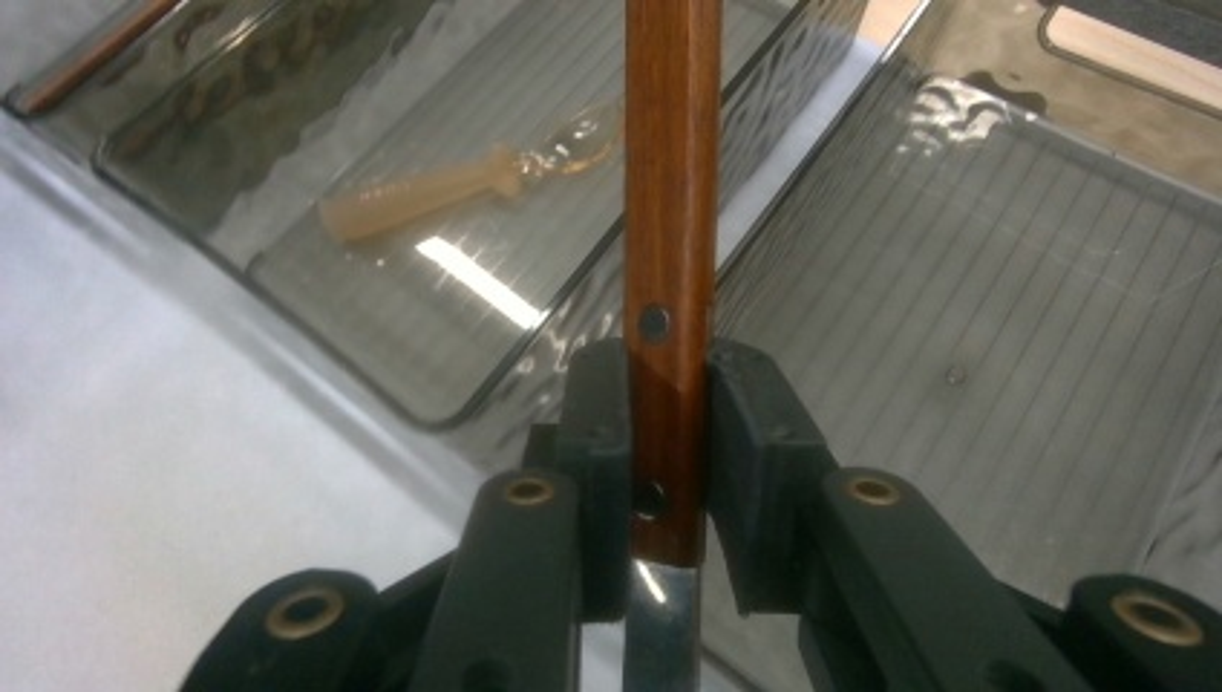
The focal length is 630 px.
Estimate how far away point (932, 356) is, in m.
0.230
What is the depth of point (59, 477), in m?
0.235
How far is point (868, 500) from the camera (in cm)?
6.6
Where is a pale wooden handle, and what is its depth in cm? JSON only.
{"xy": [378, 209], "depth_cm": 25.4}
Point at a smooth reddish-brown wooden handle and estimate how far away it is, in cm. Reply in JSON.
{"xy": [672, 93], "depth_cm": 8.1}
